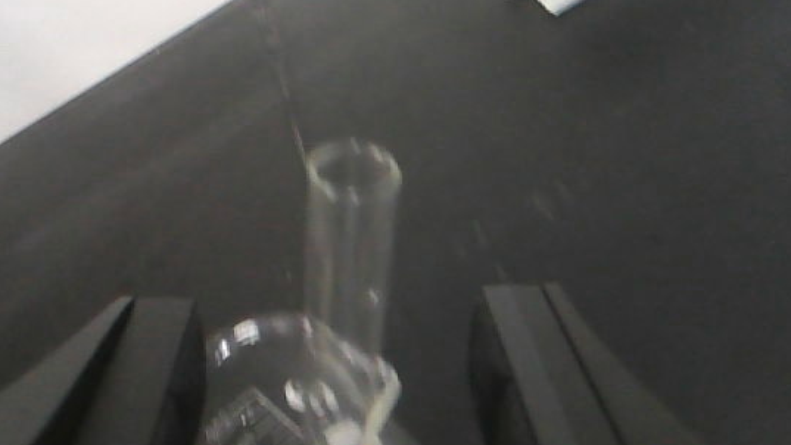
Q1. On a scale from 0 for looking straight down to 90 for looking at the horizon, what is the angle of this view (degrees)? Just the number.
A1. 47

